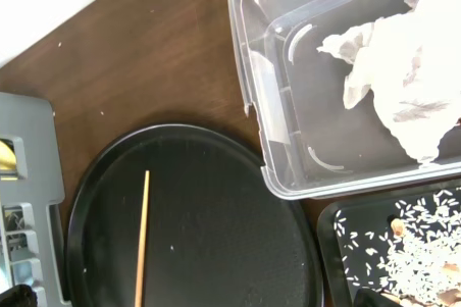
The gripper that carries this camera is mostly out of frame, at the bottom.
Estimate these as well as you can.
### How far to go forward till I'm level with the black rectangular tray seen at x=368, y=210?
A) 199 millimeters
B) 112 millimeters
A)

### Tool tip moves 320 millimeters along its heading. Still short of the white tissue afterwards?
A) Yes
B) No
B)

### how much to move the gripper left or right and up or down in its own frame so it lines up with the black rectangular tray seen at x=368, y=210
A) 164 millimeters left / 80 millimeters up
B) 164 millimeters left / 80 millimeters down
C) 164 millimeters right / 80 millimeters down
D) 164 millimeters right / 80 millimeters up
C)

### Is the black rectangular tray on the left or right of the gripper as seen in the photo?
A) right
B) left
A)

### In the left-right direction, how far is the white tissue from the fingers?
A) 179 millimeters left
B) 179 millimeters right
B)

